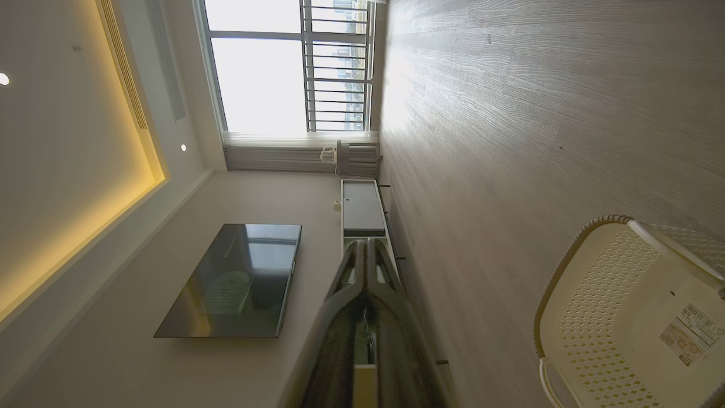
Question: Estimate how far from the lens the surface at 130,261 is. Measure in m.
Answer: 2.418 meters

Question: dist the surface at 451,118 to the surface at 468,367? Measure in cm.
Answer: 107.2 centimeters

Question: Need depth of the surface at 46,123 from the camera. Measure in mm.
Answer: 2122 millimeters

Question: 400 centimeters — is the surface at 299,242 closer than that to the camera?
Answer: yep

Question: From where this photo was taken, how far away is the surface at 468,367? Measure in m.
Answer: 1.192 meters

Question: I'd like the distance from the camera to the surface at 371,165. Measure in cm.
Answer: 351.0 centimeters

